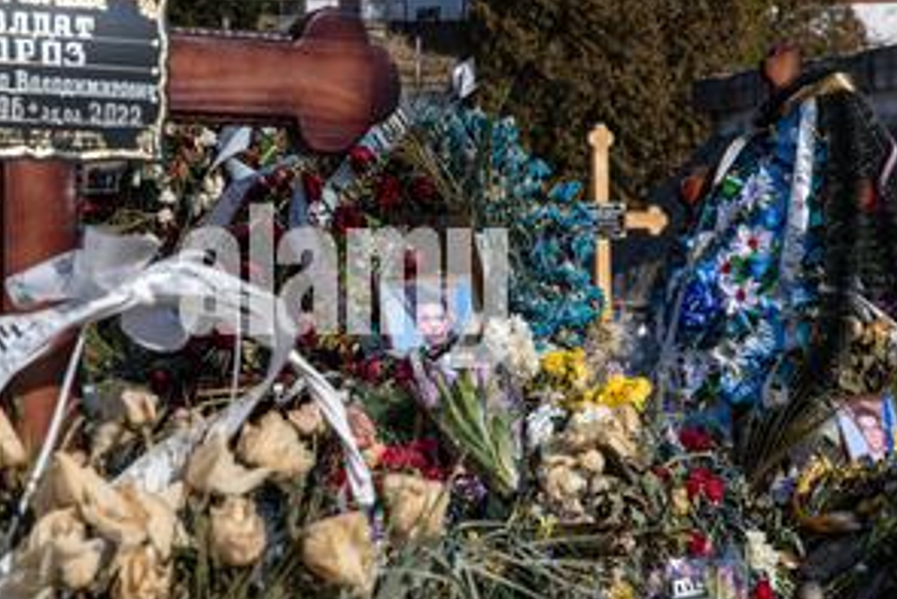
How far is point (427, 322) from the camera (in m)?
6.08
